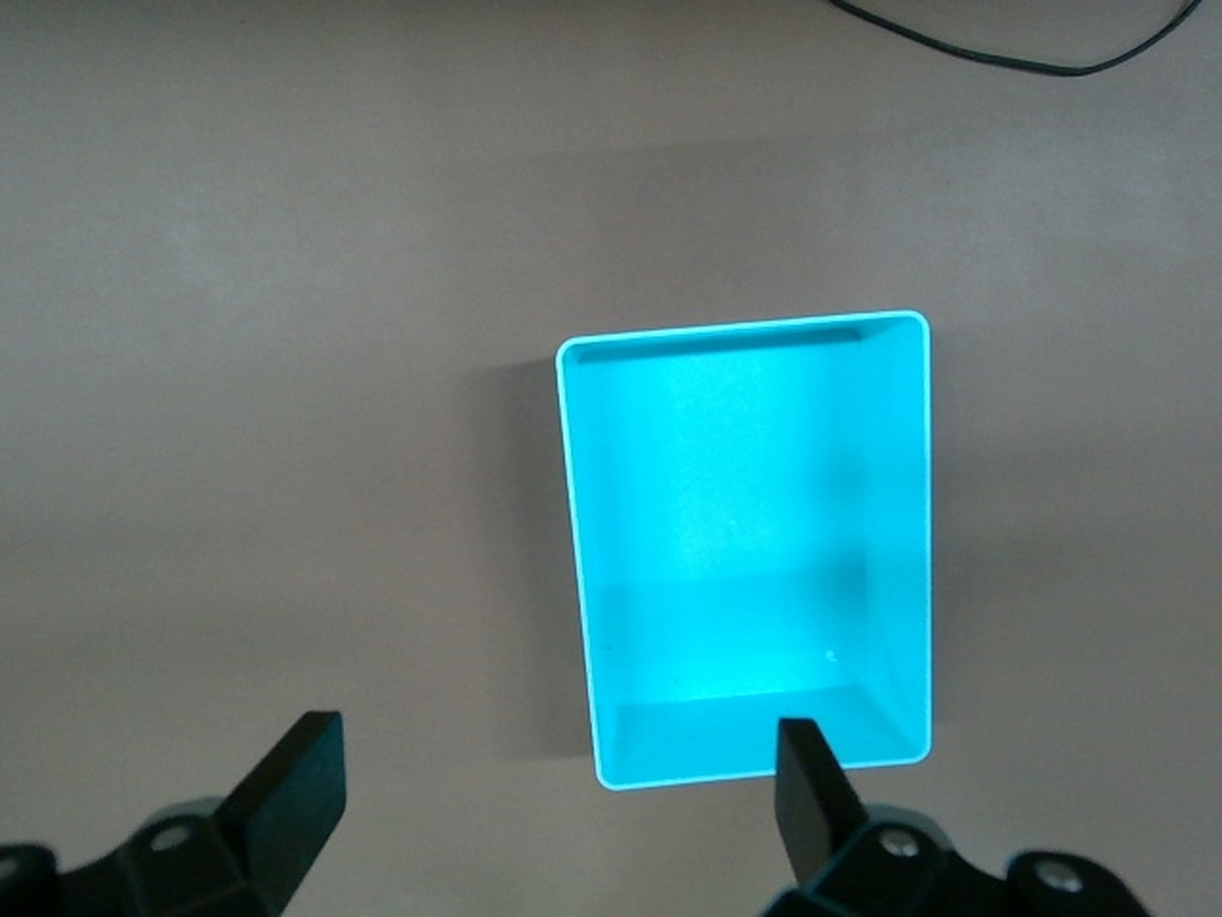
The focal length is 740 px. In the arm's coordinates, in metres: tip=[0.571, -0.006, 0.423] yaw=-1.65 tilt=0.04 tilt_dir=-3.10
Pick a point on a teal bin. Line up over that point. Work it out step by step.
Teal bin: at (749, 459)
Spot straight below the gripper: (594, 455)
Gap right in the picture ~ 0.124 m
Gap up in the picture ~ -0.006 m
Picture right, in the arm's axes = (cos(yaw), sin(yaw)) = (cos(-1.65), sin(-1.65)) = (-0.079, -0.997)
Picture up, in the arm's axes = (-sin(yaw), cos(yaw)) = (0.997, -0.079)
Move = gap right * picture right + gap up * picture up = 0.124 * (-0.079, -0.997) + (-0.006) * (0.997, -0.079) = (-0.016, -0.123) m
Target = tip + move = (0.571, -0.006) + (-0.016, -0.123) = (0.555, -0.129) m
Length of the move = sqrt((-0.016)**2 + (-0.123)**2) = 0.124 m
Lined up before moving (within 0.02 m)? 0.124 >= 0.02, so no
